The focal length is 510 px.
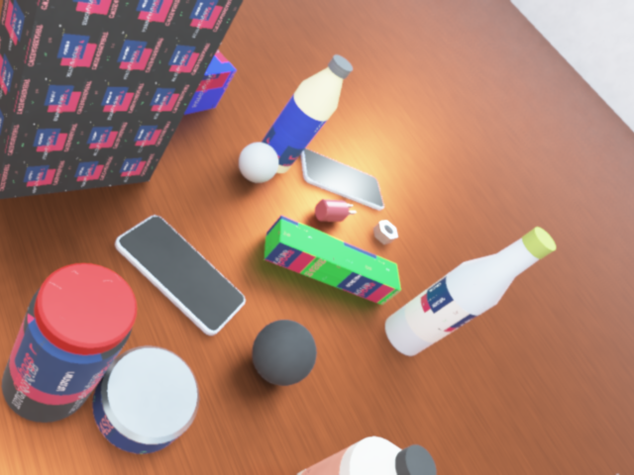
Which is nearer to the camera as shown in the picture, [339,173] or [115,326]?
[115,326]

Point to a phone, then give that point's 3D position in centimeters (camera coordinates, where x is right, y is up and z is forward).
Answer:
[180, 273], at (-14.6, -3.9, 54.0)

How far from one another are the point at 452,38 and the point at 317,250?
4.529 feet

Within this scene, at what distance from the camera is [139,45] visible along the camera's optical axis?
421mm

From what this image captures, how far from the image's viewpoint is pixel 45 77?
0.393 meters

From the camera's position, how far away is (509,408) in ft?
2.418

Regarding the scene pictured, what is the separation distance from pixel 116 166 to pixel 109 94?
0.365ft

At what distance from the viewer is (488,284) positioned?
58.5 centimetres

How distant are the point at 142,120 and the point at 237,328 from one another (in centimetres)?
23.9

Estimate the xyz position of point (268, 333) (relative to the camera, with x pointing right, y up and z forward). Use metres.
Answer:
(-0.048, -0.096, 0.505)

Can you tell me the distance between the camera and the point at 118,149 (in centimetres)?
51.9

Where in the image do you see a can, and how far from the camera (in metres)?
(146, 400), 0.412 metres

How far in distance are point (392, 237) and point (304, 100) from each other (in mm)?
256

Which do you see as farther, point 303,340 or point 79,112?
point 303,340

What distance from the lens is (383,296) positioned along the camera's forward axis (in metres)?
0.696

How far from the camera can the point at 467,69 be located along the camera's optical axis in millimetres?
1618

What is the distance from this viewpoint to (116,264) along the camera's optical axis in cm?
51.1

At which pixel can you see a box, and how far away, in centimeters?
(331, 260), 64.1 centimeters

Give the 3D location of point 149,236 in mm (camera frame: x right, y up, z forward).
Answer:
(-183, 2, 545)

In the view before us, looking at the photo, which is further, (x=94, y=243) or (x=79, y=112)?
(x=94, y=243)
